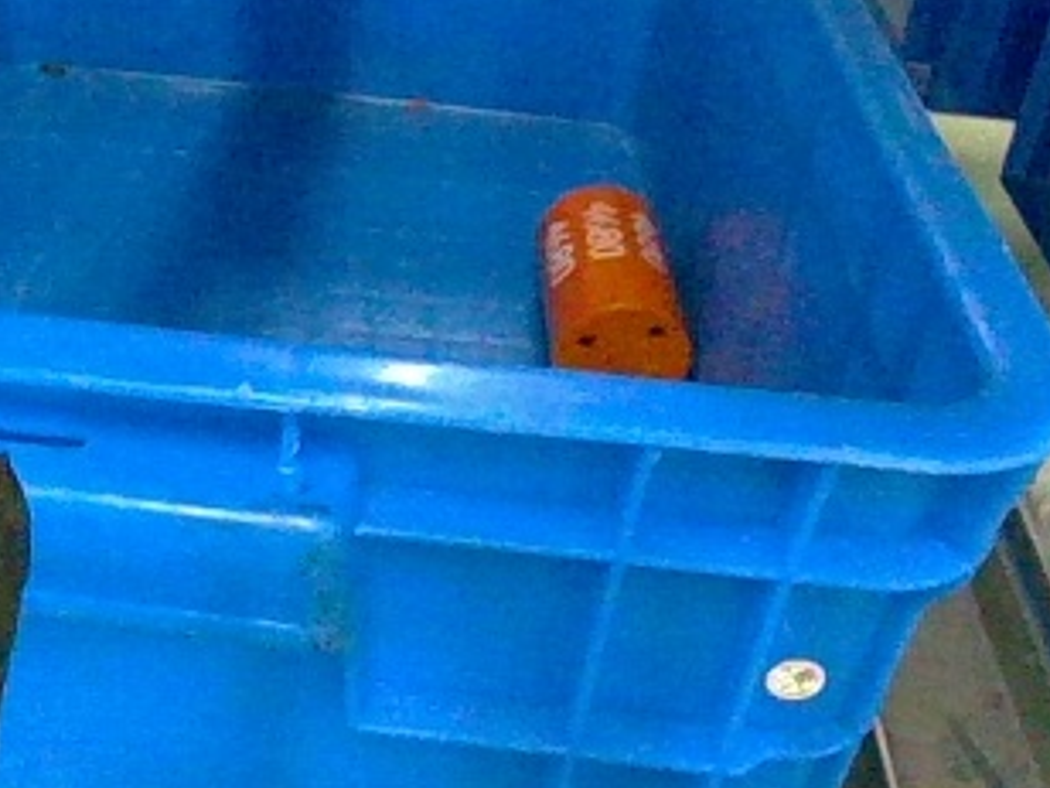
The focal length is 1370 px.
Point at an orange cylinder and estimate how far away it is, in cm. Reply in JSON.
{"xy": [601, 264], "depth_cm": 45.7}
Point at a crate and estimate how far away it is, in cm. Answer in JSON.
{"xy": [56, 97], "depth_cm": 60.8}
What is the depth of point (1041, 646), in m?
0.432
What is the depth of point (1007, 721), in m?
0.336
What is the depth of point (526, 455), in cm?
20.4
